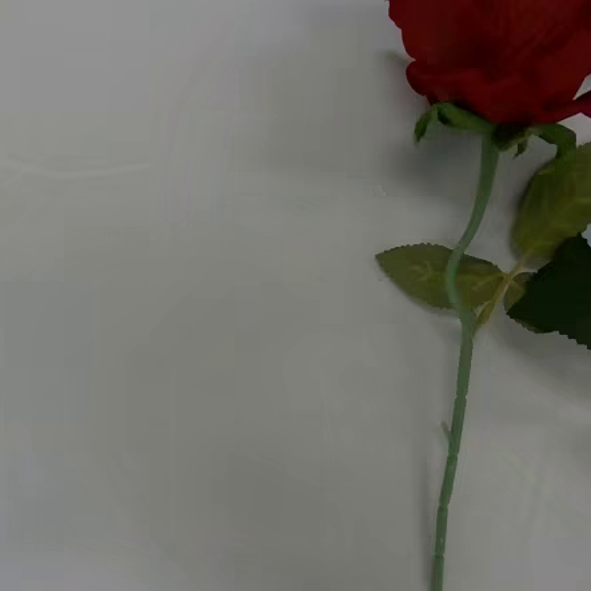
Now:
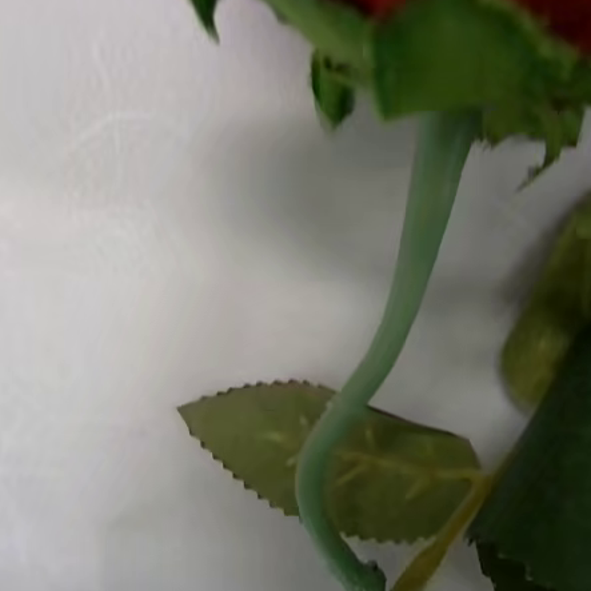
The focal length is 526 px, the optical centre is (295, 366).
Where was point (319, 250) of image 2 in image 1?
[418, 191]
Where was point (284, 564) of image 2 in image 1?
[410, 336]
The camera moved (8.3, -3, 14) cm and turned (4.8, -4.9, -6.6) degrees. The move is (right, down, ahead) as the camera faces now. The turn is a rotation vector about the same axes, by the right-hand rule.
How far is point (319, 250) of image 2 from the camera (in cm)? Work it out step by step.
Same point in image 1: (418, 191)
Lens distortion: small
Without the rotation = (418, 191) rotated by (-4.8, 4.9, 6.6) degrees = (480, 253)
Shift in x = 480 − 319 = 161 px
Pixels from centre = 480 − 295 = 185 px
Depth = (focal length × move right − pixels from centre × move ahead) / shift = (526 × 8.3 − 185 × 14) / 161 = (4365.8 − 2590) / 161 = 1775.8 / 161 = 11.0 cm
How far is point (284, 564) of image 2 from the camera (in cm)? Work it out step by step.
Same point in image 1: (410, 336)
Lens distortion: small
Without the rotation = (410, 336) rotated by (-4.8, 4.9, 6.6) degrees = (458, 396)
Shift in x = 458 − 284 = 174 px
Pixels from centre = 458 − 295 = 163 px
Depth = (focal length × move right − pixels from centre × move ahead) / shift = (526 × 8.3 − 163 × 14) / 174 = (4365.8 − 2282) / 174 = 2083.8 / 174 = 12.0 cm
